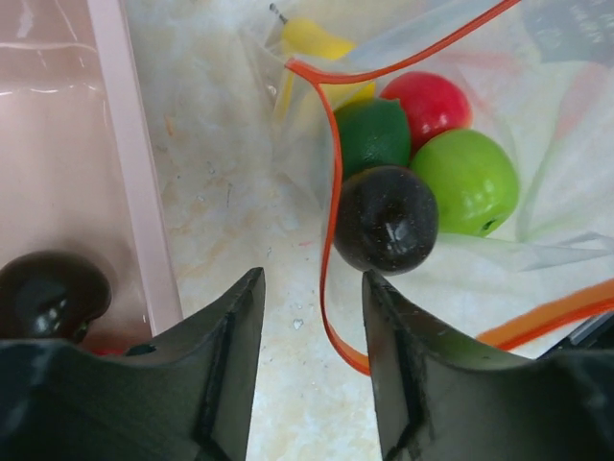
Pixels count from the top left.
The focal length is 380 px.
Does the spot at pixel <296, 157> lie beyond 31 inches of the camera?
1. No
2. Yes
1
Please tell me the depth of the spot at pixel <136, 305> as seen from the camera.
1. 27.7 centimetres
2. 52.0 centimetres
1
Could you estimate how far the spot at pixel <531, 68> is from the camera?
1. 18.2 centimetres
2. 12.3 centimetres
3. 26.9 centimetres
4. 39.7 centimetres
4
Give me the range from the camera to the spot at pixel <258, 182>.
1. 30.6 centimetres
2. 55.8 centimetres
1
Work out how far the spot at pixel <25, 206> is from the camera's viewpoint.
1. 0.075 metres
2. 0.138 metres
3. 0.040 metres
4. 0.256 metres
4
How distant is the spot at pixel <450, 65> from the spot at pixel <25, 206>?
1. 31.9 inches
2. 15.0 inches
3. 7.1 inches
2
